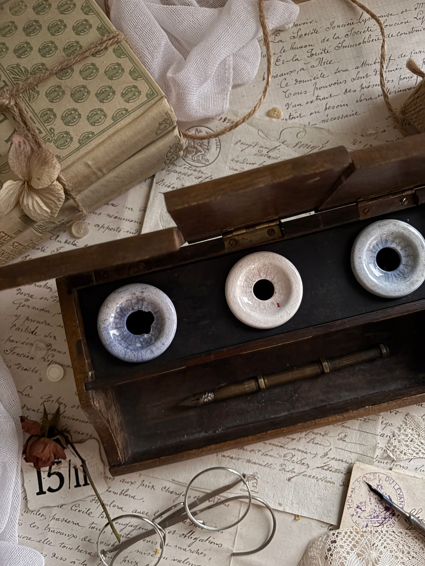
Does the gap between the lens and the purple ink stamp exceed 20 centimetres?
1. Yes
2. No
1.
does the blue ceramic inkwell @ column 137, row 323 exceed 80 centimetres in distance from the camera
1. Yes
2. No
2.
Which is further into the scene, the spot at pixel column 29, row 379 or the spot at pixel column 81, row 325?
1. the spot at pixel column 81, row 325
2. the spot at pixel column 29, row 379
2.
Tell me how far into the scene the spot at pixel column 23, row 59 sits, measured from the camera.
1. 43.0 centimetres
2. 92.0 centimetres
1.
What is the Euclidean distance between the blue ceramic inkwell @ column 137, row 323 and the purple ink stamp @ column 371, row 503?
1. 19.2 centimetres
2. 79.8 centimetres
3. 162.8 centimetres
4. 39.1 centimetres
1.
Find the distance between the spot at pixel column 406, row 323 and the spot at pixel column 81, row 325.
1. 8.2 centimetres
2. 20.6 centimetres
3. 32.7 centimetres
4. 13.0 centimetres
2.
